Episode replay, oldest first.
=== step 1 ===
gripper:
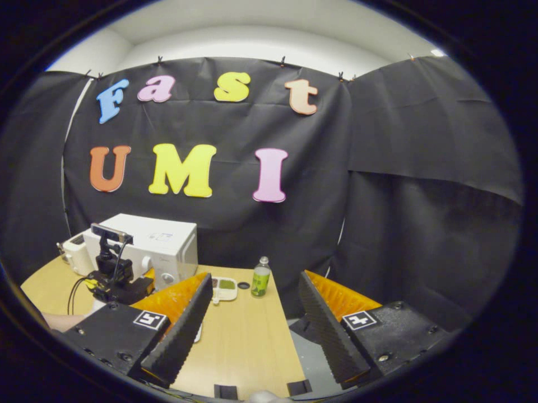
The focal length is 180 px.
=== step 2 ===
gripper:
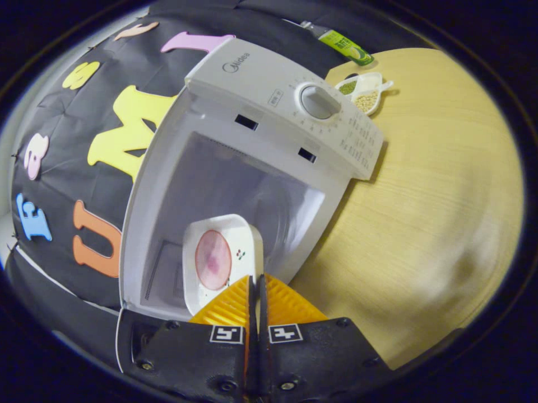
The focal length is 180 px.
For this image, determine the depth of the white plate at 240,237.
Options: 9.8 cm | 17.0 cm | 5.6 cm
17.0 cm
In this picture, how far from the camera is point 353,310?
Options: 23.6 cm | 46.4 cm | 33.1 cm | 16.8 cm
16.8 cm
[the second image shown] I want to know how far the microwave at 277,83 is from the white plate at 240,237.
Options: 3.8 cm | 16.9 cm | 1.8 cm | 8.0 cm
16.9 cm
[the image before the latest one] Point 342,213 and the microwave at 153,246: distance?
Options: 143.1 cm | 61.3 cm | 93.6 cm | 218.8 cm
93.6 cm
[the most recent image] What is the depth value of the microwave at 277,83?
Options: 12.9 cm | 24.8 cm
12.9 cm
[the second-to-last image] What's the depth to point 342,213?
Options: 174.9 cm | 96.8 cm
96.8 cm
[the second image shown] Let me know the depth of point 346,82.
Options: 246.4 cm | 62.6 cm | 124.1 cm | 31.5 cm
31.5 cm
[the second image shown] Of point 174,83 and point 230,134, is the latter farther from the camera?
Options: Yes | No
No
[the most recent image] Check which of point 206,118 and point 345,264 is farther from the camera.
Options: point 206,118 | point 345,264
point 345,264
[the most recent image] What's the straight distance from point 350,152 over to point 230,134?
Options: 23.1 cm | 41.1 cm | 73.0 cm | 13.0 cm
13.0 cm
